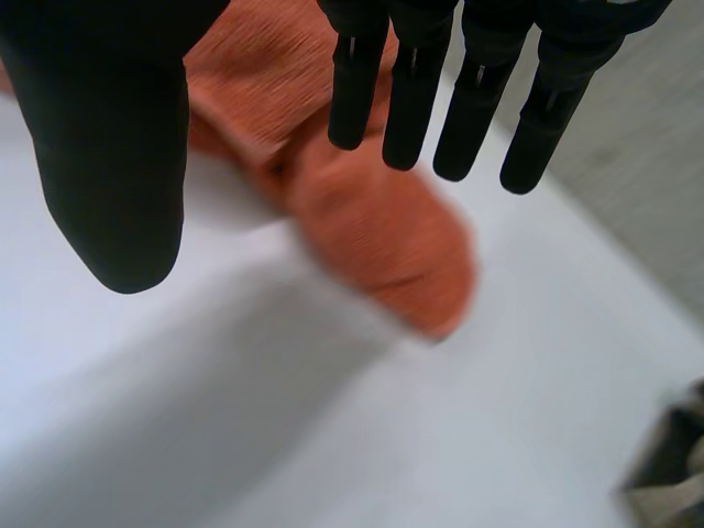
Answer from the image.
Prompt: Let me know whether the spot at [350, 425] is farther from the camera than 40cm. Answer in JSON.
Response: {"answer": false}

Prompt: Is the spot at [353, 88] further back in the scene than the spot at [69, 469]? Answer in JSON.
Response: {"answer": false}

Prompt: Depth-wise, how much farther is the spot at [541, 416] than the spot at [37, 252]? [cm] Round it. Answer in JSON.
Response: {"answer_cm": 11}

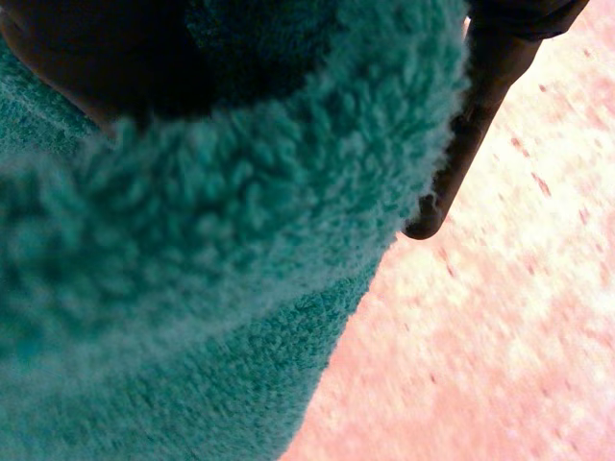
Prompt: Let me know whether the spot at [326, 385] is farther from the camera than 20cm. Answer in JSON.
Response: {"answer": true}

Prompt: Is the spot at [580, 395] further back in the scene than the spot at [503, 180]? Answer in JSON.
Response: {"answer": false}

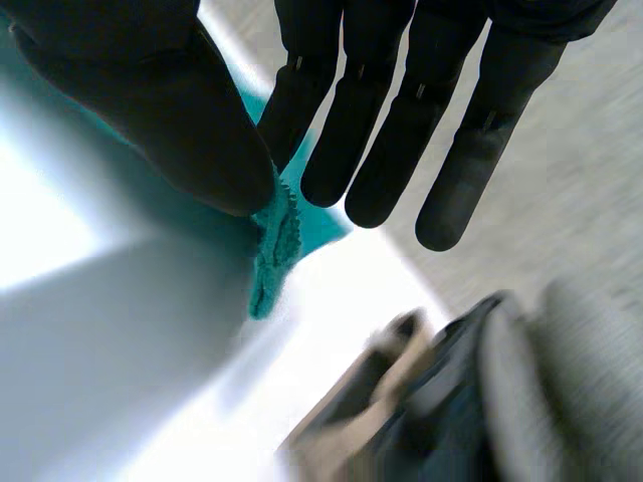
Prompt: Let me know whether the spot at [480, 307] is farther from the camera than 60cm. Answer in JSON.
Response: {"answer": false}

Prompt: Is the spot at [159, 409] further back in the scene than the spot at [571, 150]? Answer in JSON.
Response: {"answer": false}

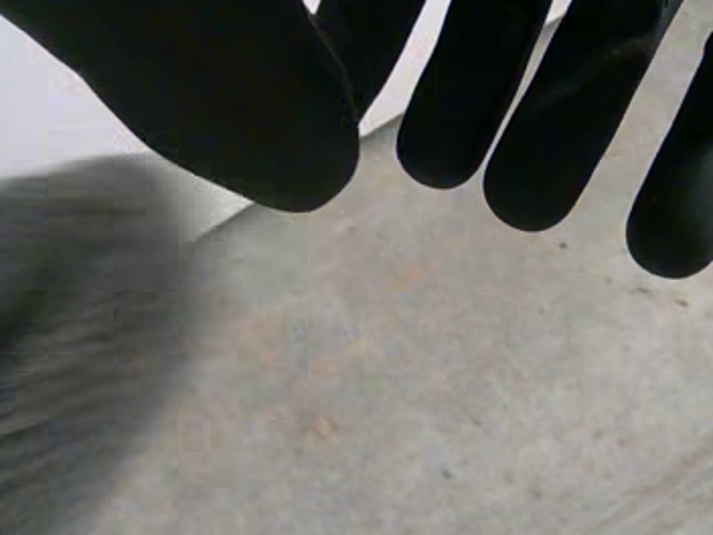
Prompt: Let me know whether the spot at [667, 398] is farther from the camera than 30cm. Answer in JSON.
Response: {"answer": true}

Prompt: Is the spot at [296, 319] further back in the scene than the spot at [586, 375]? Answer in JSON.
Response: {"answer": true}

